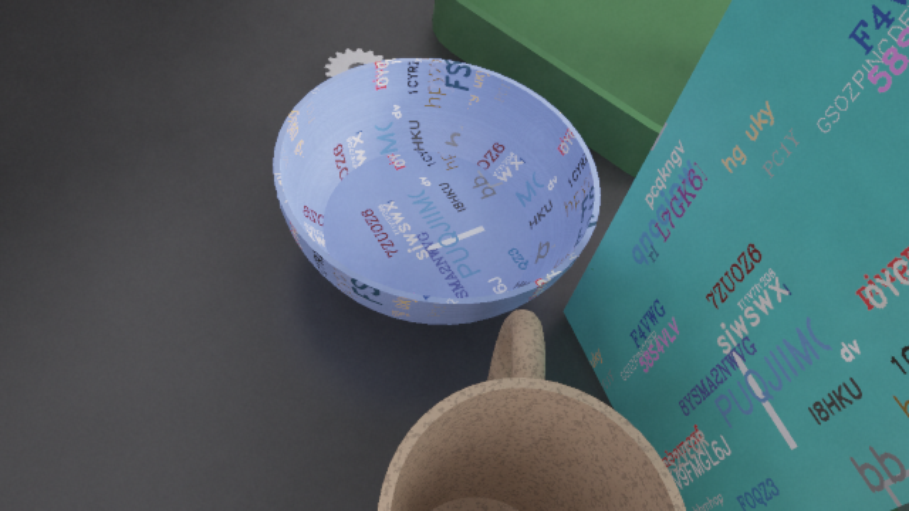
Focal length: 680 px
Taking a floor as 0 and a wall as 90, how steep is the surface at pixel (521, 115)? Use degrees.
76
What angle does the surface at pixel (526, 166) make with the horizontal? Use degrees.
61
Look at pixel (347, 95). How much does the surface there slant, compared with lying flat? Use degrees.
78
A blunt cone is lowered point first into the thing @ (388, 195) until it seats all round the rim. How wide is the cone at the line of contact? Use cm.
12.6
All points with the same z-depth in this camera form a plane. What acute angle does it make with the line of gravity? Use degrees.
53
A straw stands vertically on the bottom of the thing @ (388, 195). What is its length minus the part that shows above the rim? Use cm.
4.1
